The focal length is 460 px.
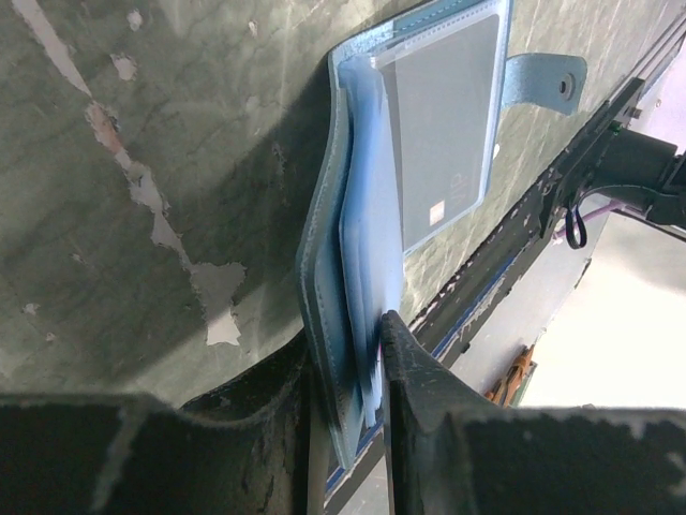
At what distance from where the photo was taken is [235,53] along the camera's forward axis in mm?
106

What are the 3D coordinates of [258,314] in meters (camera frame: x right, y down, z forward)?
(-0.028, 0.019, 0.158)

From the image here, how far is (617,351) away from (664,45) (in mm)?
704

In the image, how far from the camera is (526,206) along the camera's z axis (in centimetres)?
34.7

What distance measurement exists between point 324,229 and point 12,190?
0.059 meters

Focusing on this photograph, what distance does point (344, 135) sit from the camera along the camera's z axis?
12.2cm

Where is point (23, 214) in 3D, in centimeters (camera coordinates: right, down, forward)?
(-5.9, -0.8, 9.0)

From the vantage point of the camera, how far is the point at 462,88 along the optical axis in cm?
17.0

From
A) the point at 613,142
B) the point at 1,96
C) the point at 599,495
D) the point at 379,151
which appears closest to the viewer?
the point at 599,495

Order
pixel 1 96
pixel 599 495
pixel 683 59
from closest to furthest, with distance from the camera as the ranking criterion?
pixel 599 495 < pixel 1 96 < pixel 683 59

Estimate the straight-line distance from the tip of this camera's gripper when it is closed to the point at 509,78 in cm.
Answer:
13.5

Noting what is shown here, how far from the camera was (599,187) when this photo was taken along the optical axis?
0.405m

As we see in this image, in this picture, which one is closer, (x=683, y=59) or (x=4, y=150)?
(x=4, y=150)

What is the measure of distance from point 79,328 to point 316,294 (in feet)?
0.180

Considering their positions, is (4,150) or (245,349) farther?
(245,349)

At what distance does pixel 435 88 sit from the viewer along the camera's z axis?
0.524ft

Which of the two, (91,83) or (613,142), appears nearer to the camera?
(91,83)

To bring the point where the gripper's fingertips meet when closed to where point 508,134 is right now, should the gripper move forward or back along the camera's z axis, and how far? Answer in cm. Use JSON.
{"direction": "forward", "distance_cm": 10.4}

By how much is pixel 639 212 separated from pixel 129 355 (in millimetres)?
426

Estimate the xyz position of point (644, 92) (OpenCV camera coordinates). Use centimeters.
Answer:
(34.8, -19.0, 50.5)

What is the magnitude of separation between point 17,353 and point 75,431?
84mm

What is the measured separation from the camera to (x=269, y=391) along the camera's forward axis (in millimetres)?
83

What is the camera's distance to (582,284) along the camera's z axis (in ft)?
3.307

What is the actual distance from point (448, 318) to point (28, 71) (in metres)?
0.279

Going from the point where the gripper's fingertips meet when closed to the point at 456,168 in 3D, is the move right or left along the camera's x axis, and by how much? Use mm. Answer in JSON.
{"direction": "right", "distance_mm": 44}

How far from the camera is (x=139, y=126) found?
0.098m

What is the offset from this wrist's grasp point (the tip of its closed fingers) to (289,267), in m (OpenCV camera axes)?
(-0.023, -0.015, 0.009)
